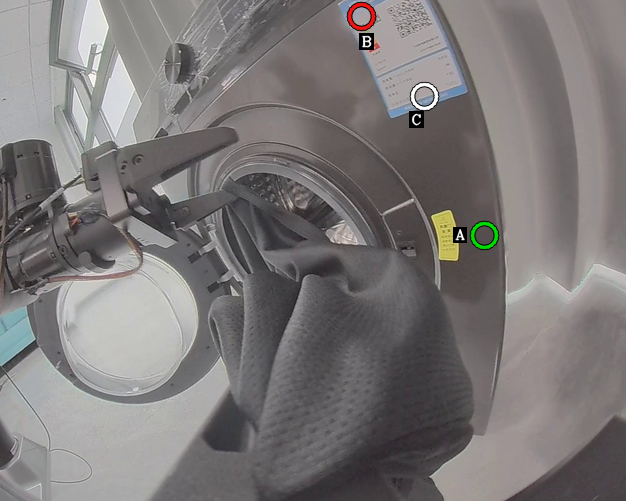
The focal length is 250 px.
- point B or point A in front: point B
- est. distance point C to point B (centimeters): 8.2
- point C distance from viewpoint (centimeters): 16.9
